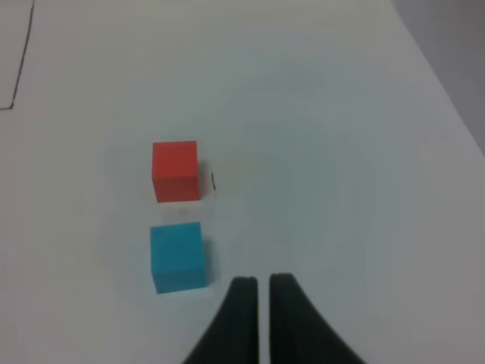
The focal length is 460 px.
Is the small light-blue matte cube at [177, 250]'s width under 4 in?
yes
